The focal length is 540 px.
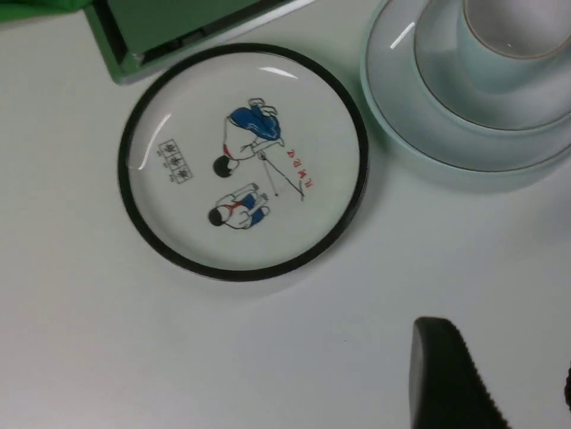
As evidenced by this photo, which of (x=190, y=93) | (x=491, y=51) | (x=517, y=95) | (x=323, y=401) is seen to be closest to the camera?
(x=491, y=51)

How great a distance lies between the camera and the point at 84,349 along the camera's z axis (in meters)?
0.397

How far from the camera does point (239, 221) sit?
40.5 centimetres

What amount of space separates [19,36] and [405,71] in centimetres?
33.4

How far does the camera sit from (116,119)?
44.8 centimetres

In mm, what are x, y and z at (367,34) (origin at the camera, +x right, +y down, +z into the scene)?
(64, -140, 421)

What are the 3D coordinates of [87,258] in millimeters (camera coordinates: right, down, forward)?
(-151, 34, 417)

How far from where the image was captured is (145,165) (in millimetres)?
422

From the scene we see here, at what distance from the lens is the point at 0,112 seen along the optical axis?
1.516 ft

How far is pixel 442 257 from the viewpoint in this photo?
0.387m

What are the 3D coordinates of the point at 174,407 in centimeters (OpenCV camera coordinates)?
(-7.7, 13.4, 37.7)

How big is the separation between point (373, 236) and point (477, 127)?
0.345 ft

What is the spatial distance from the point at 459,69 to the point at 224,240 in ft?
0.713

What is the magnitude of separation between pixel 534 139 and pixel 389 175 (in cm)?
10.8

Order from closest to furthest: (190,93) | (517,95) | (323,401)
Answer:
1. (323,401)
2. (517,95)
3. (190,93)

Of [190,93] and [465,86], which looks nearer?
[465,86]

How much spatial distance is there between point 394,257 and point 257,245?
0.101m

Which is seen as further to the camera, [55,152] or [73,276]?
[55,152]

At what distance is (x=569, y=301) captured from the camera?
14.50 inches

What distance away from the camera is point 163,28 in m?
0.463

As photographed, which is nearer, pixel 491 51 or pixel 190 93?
pixel 491 51

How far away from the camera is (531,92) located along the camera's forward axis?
391 millimetres
